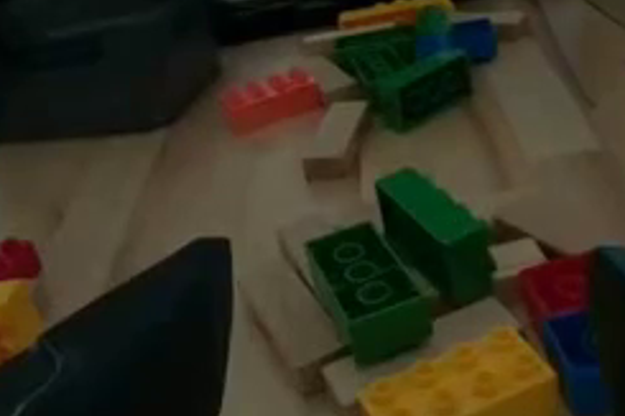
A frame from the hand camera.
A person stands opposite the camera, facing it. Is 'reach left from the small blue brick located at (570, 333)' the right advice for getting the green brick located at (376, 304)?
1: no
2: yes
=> 1
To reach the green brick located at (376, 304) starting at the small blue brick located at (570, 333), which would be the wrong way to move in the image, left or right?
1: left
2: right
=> 2
